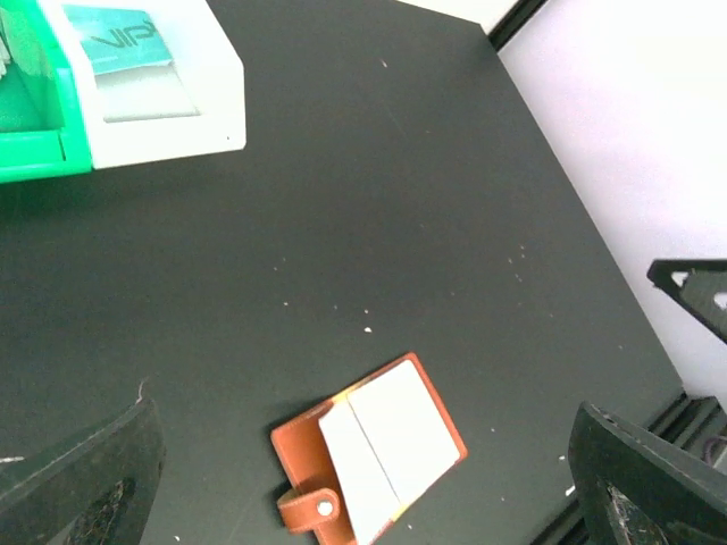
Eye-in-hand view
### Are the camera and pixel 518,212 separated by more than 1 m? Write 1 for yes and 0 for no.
0

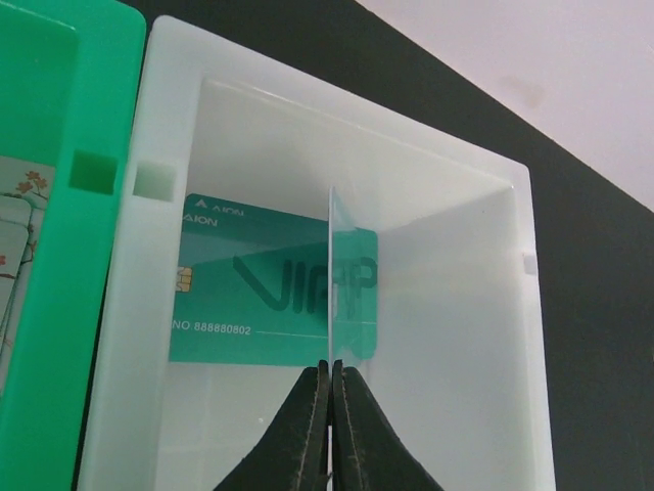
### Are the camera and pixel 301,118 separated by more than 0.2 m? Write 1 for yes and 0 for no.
0

